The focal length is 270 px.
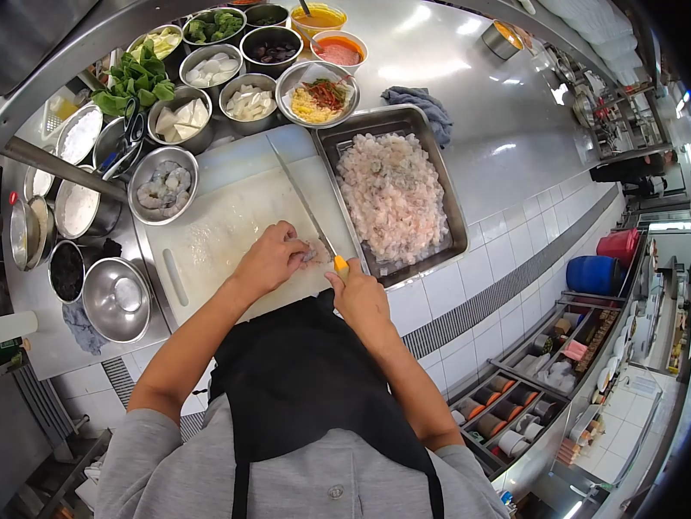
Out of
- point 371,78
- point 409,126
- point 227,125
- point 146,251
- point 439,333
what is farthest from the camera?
point 439,333

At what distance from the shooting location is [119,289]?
1.375 feet

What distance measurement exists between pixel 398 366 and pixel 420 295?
1.341 m

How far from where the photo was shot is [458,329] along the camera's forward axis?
1.875 meters

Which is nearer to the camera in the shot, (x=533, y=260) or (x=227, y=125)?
(x=227, y=125)

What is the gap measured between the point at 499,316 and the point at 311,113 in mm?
2146

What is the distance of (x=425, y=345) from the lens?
73.30 inches

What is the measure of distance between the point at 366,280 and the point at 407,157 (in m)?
0.302

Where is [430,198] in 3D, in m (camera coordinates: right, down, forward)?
(0.202, -0.141, 0.590)

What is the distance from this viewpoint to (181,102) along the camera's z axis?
1.271ft

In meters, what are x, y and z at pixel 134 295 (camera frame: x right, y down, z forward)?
(-0.444, 0.076, 0.427)

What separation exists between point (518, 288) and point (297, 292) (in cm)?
229.3

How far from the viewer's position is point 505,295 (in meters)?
1.968

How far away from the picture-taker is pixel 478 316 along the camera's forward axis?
74.79 inches

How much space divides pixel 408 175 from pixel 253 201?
32.3cm

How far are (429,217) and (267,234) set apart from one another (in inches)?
13.54

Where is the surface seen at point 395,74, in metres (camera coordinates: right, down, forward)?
(0.302, -1.015, 1.188)

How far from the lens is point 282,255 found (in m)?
0.406

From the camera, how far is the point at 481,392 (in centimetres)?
151.6

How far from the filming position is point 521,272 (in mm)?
2000

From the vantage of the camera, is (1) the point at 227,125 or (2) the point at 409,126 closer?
(1) the point at 227,125

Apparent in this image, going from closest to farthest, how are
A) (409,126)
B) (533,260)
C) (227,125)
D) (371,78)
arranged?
(227,125) < (409,126) < (371,78) < (533,260)

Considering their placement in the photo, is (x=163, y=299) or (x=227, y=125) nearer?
(x=163, y=299)
